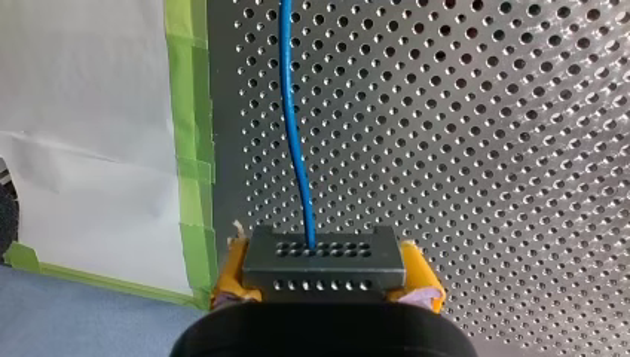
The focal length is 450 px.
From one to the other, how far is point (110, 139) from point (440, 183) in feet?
1.167

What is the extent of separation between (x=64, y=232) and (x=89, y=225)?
0.052 meters

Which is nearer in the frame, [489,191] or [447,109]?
[447,109]

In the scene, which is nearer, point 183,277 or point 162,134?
point 162,134

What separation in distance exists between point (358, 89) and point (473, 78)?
0.094 m

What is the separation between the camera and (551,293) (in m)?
0.462

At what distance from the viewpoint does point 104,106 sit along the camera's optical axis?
47.4 centimetres

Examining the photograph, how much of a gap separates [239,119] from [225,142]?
0.106 feet

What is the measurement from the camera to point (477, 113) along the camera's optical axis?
0.378 metres

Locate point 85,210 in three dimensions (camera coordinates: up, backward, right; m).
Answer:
(-0.025, -0.570, -0.293)

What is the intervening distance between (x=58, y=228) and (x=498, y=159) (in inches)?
21.75

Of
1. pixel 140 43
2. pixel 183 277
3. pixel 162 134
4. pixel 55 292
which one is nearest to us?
pixel 140 43

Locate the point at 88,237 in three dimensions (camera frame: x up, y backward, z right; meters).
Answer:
(-0.061, -0.592, -0.301)

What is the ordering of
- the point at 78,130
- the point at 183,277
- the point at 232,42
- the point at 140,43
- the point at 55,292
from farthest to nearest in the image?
1. the point at 55,292
2. the point at 183,277
3. the point at 78,130
4. the point at 140,43
5. the point at 232,42

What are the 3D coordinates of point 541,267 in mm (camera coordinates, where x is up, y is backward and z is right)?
(-75, -447, 223)

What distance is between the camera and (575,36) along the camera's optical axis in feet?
1.085

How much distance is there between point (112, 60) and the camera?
0.438 meters

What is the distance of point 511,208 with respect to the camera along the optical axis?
1.375 ft

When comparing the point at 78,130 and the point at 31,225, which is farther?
the point at 31,225

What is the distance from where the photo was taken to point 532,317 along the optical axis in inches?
19.10

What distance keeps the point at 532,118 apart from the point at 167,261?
448 mm

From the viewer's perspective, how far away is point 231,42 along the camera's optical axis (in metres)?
0.393

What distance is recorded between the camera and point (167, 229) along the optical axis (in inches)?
21.33
